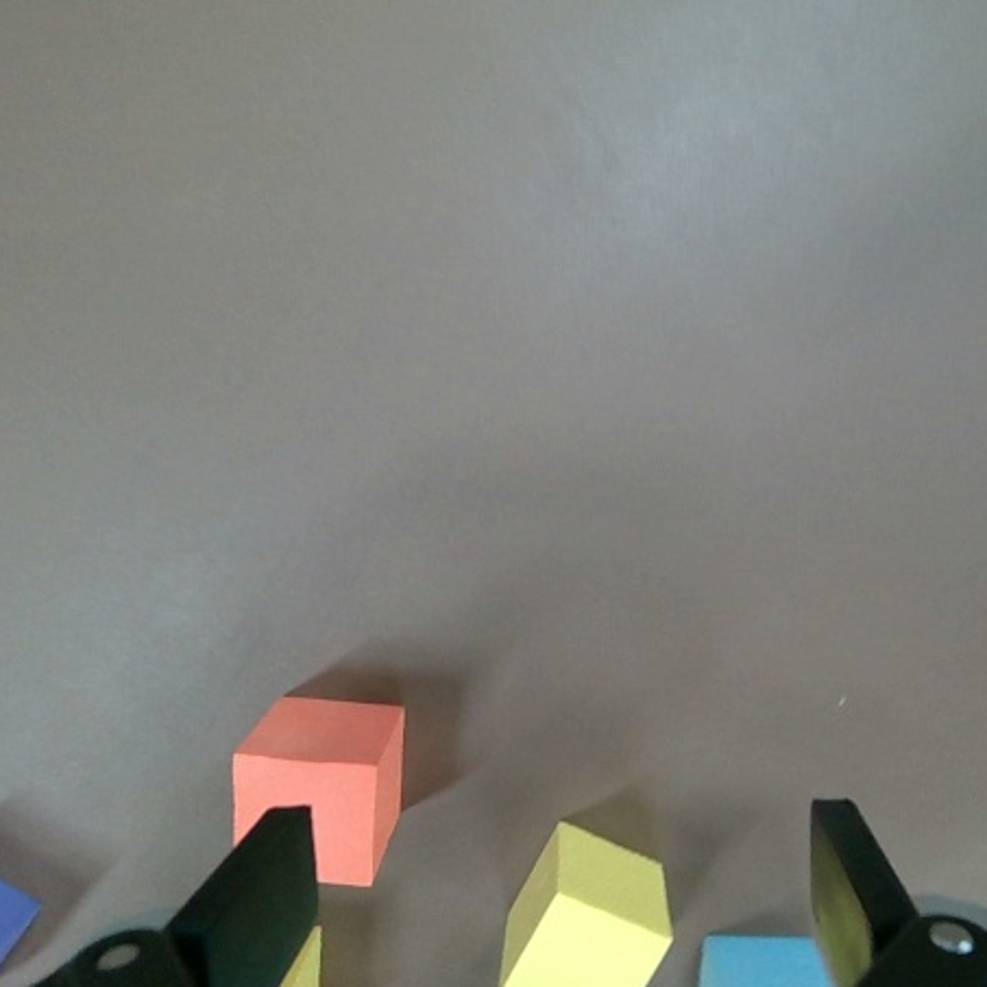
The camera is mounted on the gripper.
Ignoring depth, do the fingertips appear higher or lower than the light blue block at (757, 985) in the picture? Higher.
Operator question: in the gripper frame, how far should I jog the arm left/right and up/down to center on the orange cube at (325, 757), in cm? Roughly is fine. Left 12 cm, down 7 cm.
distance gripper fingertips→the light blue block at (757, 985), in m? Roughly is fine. About 0.32 m.
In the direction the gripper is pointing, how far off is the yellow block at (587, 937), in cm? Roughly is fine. About 20 cm.
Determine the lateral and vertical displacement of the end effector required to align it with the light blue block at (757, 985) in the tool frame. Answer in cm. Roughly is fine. Right 8 cm, down 21 cm.
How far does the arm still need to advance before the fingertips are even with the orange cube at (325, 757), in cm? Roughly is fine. About 20 cm.
